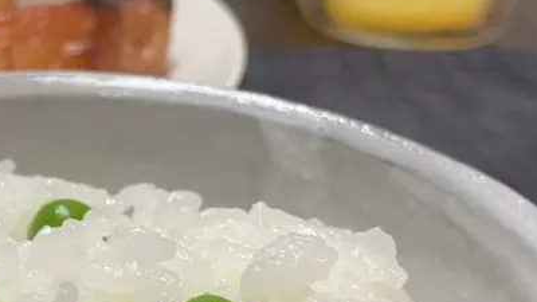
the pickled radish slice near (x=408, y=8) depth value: 56.7 centimetres.
